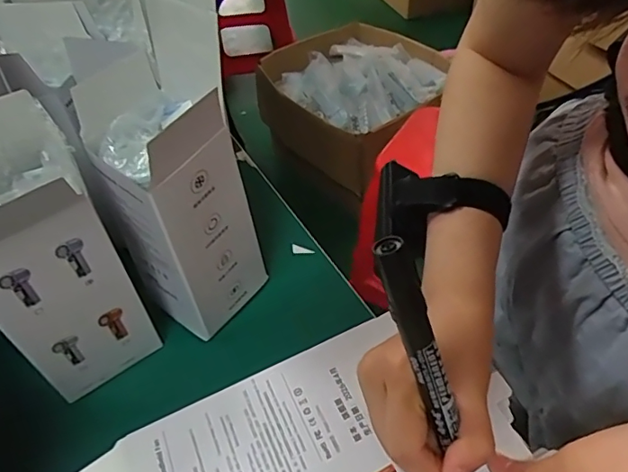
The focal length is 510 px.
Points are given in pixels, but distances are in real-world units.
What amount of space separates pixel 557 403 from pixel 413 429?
0.640 feet

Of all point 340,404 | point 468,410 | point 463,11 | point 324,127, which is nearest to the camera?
point 468,410

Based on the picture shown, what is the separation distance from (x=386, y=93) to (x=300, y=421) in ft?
4.001

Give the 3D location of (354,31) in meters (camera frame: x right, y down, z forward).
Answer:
(0.133, -0.650, 1.576)

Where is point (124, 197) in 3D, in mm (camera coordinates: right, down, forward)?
(-115, -25, 326)

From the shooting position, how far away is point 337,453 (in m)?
0.293

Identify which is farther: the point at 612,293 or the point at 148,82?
the point at 148,82

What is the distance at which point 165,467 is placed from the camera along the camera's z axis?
0.975 ft

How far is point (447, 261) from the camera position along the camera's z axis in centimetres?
30.1

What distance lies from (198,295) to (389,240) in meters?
0.204

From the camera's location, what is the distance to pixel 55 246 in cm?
29.9

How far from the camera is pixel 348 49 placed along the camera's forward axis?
155.0 centimetres

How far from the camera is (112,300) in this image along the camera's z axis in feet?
1.158

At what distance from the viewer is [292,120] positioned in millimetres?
1390

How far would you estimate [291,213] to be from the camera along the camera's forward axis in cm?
51.6

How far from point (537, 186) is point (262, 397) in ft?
0.823

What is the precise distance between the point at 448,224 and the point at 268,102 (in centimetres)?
117.5

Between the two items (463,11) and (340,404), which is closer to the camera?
(340,404)

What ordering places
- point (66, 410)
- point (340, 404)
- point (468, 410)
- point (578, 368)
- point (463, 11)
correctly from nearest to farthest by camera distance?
1. point (468, 410)
2. point (340, 404)
3. point (578, 368)
4. point (66, 410)
5. point (463, 11)

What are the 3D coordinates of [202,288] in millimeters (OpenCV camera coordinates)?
(-78, 36, 379)

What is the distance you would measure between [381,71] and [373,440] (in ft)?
4.256

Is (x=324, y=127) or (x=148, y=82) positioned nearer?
(x=148, y=82)

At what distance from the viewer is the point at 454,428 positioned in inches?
9.83
